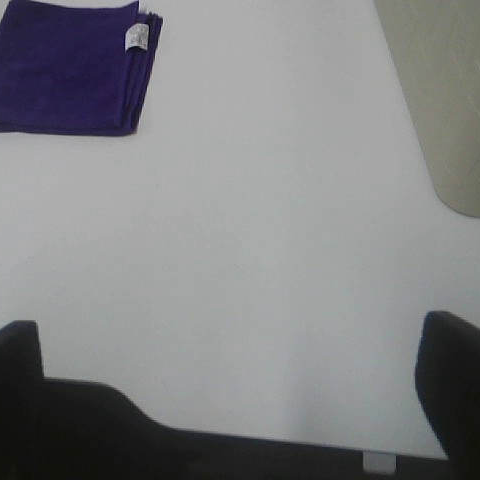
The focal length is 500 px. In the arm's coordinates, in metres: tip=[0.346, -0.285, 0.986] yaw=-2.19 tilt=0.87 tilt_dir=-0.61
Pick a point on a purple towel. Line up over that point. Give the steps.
Purple towel: at (58, 72)
Going straight down, the gripper lands at: (220, 446)
Offset right in the picture: about -0.154 m
Offset up in the picture: about 0.332 m
Picture right, in the arm's axes = (cos(yaw), sin(yaw)) = (cos(-2.19), sin(-2.19)) = (-0.580, -0.814)
Picture up, in the arm's axes = (-sin(yaw), cos(yaw)) = (0.814, -0.580)
Move = offset right * picture right + offset up * picture up = -0.154 * (-0.580, -0.814) + 0.332 * (0.814, -0.580) = (0.360, -0.067) m
Target = tip + move = (0.346, -0.285) + (0.360, -0.067) = (0.706, -0.352) m
Distance to move = sqrt(0.360^2 + (-0.067)^2) = 0.366 m
Already lined up (within 0.02 m)? 0.366 >= 0.02, so no
